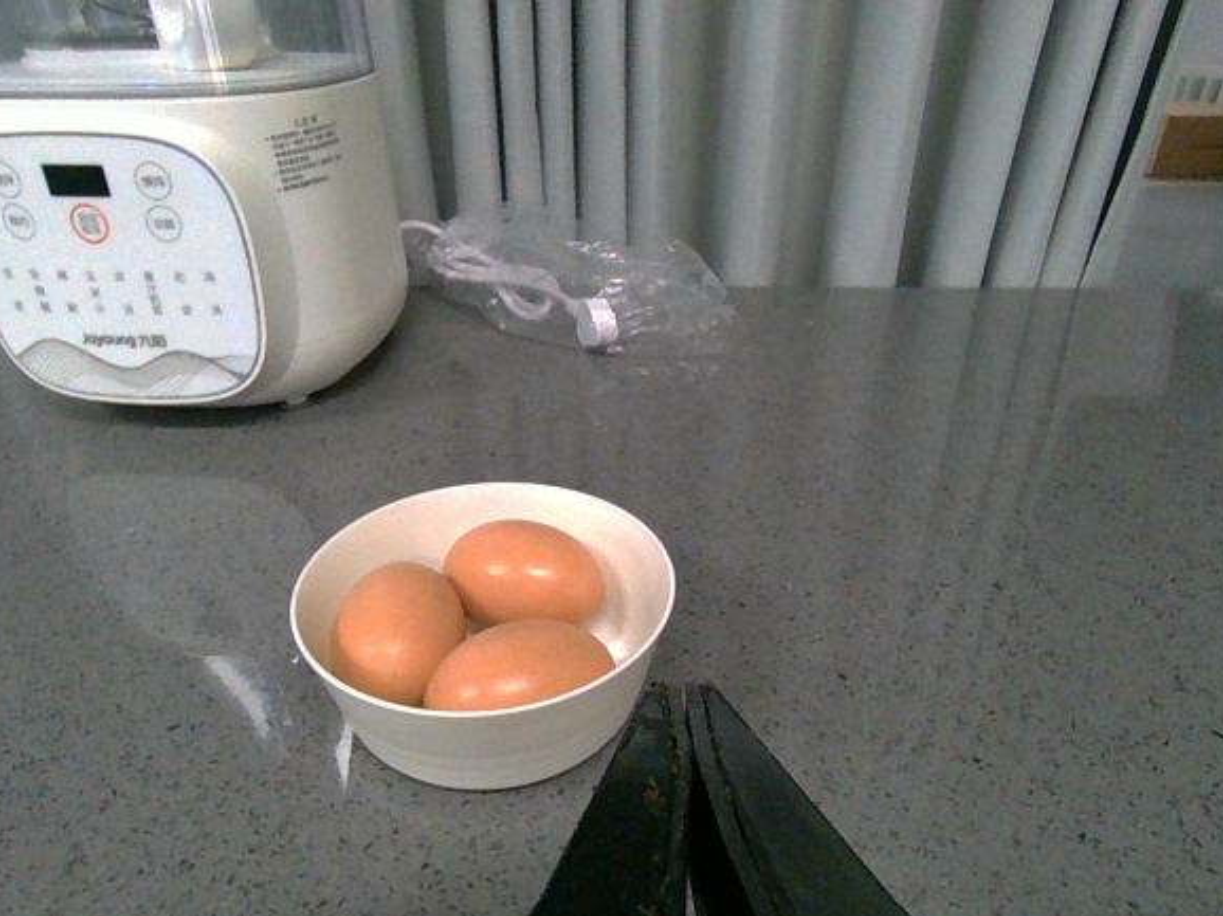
Q1. Can you estimate how long the egg near (513, 665) is? Tell me briefly.
A1. It measures roughly 5.0 centimetres.

Q2. Give me the depth of the bowl. Tell me briefly.
A2. Roughly 22.8 centimetres from the viewpoint.

